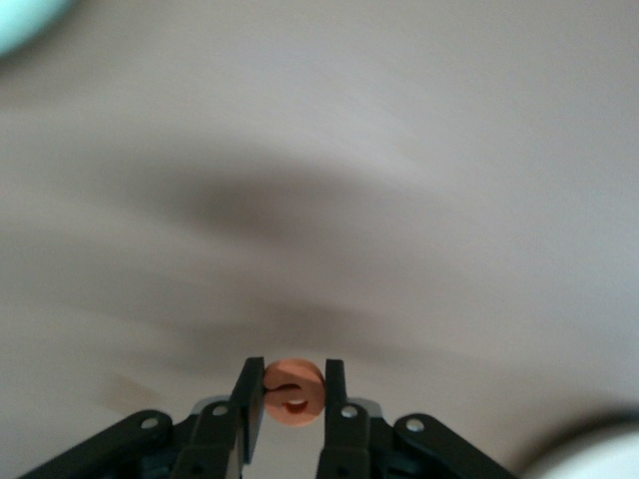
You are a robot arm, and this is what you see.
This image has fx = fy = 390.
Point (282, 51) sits 18.9 cm from the camera.
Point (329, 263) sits 21.2 cm from the camera.
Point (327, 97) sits 19.5 cm from the camera.
